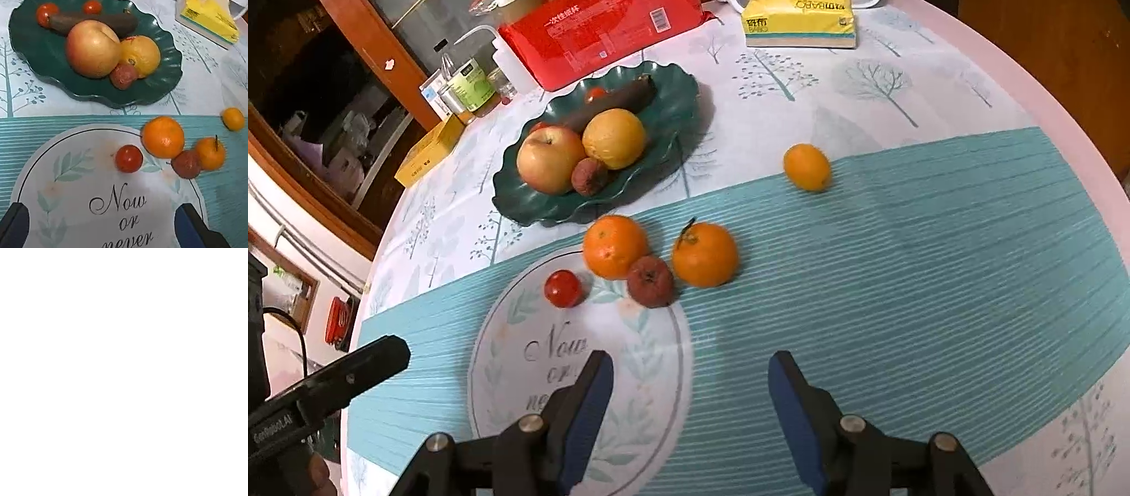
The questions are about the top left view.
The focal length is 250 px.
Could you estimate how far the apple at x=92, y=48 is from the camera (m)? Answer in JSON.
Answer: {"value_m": 0.239}
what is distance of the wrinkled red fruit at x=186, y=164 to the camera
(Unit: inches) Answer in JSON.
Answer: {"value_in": 9.7}
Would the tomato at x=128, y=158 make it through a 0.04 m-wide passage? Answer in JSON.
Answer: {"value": true}
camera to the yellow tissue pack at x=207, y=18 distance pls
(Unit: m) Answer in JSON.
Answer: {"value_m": 0.410}
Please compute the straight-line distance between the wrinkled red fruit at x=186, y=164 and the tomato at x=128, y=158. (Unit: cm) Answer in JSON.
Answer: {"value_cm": 6.5}
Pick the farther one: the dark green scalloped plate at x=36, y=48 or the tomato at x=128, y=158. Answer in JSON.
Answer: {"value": "dark green scalloped plate"}
